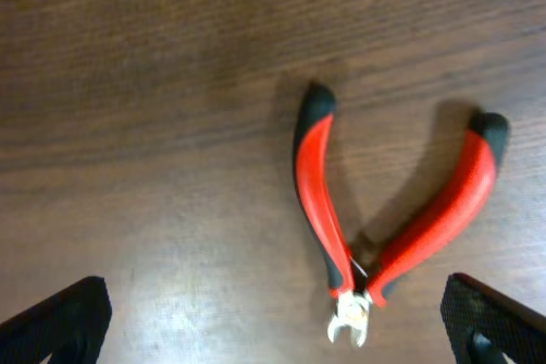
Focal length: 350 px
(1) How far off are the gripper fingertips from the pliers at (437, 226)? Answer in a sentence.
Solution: The gap is 6.7 cm.
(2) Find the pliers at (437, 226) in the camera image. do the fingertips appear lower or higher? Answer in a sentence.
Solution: In the camera image, the fingertips appear lower than the pliers at (437, 226).
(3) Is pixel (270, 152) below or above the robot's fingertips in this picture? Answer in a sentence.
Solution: Pixel (270, 152) appears above the robot's fingertips in the picture.
